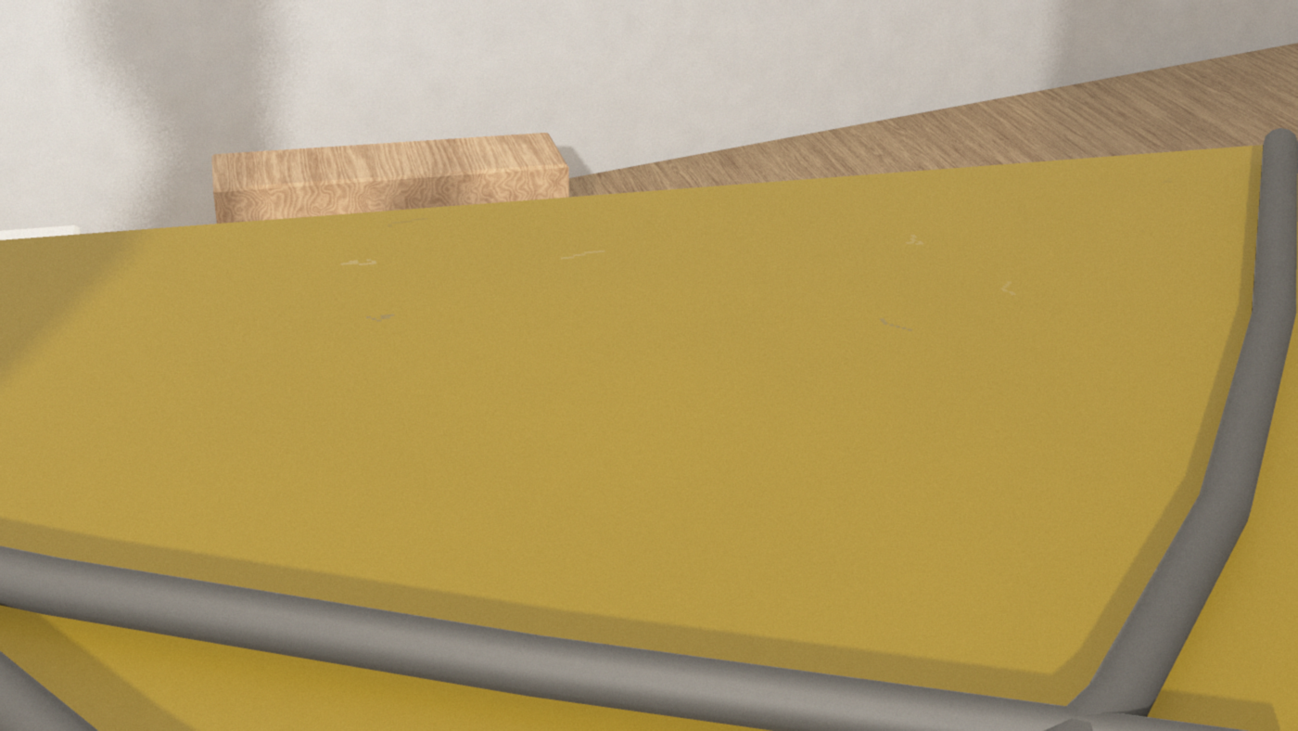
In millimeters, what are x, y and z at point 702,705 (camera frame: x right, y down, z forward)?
(5, 34, 159)

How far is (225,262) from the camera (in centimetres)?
26.0

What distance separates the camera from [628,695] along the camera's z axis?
0.161 meters

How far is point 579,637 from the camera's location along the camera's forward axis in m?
0.175

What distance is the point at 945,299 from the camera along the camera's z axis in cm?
25.4

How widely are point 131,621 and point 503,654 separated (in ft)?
0.137

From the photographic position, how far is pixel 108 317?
0.793 ft

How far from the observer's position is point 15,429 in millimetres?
212

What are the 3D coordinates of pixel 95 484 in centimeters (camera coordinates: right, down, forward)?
(-7.0, 1.5, 20.0)

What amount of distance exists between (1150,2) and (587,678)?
3440mm

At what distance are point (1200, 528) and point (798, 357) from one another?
6.8 cm

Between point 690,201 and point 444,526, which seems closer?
point 444,526

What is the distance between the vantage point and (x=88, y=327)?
0.239 metres

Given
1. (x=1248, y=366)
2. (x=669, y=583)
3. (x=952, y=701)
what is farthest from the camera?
(x=1248, y=366)

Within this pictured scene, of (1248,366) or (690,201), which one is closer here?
(1248,366)

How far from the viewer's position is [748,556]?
18.9cm

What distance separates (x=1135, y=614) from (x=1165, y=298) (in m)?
0.098

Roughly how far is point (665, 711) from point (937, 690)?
0.027 meters

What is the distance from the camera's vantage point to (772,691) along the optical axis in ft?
0.519

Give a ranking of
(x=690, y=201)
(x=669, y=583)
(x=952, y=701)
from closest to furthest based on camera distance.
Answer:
1. (x=952, y=701)
2. (x=669, y=583)
3. (x=690, y=201)

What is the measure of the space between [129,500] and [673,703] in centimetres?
7.9

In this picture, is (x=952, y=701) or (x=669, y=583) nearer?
(x=952, y=701)

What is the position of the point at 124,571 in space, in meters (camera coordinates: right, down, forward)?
(-0.057, 0.023, 0.173)
